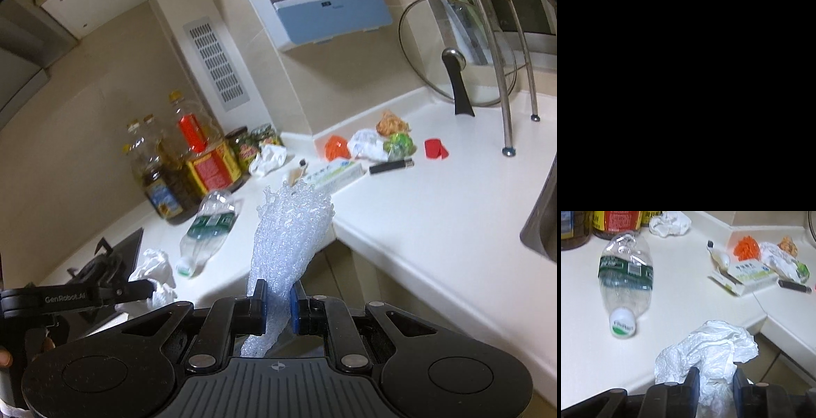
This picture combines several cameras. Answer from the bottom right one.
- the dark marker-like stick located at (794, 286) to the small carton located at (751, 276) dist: 5.0 in
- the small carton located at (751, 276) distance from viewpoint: 17.8 in
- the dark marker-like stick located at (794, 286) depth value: 19.9 in
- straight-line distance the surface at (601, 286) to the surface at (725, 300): 8.1 in
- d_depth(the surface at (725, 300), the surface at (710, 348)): 10.2 in
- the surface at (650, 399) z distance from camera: 3.6 in
